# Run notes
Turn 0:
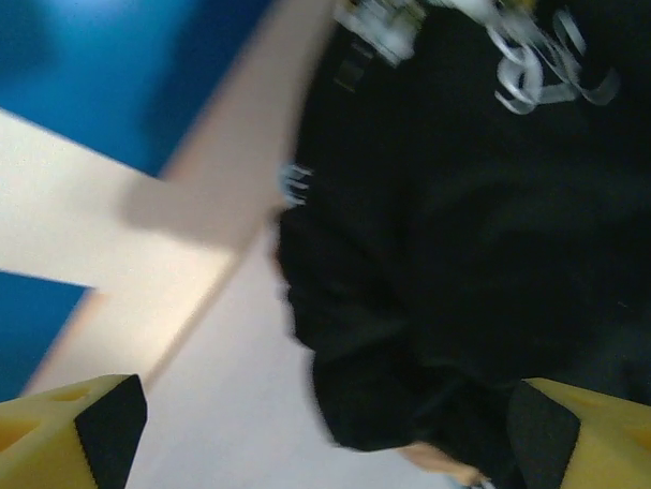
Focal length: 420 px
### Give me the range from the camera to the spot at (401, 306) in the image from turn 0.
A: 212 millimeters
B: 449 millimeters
A

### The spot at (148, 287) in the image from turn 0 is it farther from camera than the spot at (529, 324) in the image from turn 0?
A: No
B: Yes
B

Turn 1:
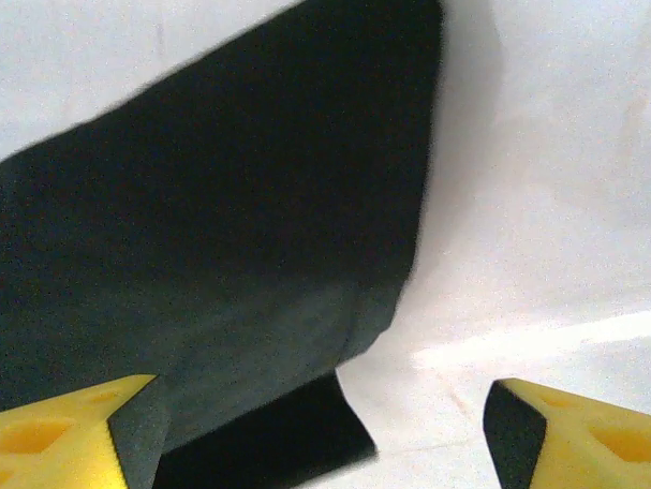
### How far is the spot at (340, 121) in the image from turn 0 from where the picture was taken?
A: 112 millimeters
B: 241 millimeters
B

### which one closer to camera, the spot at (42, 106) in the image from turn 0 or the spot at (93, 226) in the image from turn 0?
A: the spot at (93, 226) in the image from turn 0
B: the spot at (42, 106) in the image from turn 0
B

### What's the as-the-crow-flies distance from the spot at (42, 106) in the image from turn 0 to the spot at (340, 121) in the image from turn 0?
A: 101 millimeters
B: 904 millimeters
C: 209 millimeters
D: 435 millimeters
C

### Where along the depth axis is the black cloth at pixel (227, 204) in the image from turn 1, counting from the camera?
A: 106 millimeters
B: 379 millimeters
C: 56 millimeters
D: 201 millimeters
D

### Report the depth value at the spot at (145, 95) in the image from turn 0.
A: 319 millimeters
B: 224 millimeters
A

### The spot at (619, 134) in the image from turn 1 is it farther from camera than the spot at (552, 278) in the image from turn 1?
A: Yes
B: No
B

